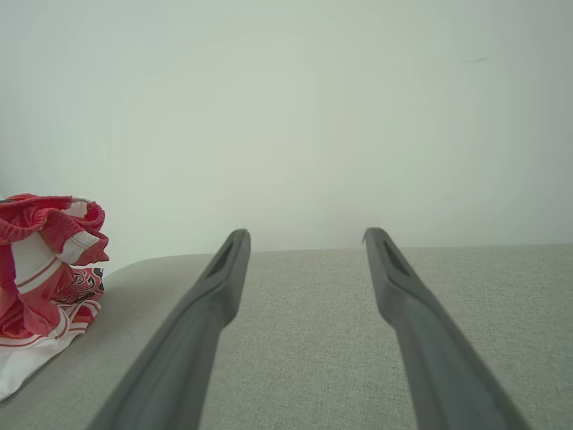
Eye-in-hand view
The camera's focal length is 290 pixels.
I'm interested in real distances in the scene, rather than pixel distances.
distance between the spot at (x=256, y=289) and the spot at (x=515, y=157): 43.3 cm
the spot at (x=84, y=138) camera distance: 78.5 cm
lens-to-spot at (x=368, y=48) distance: 44.3 cm
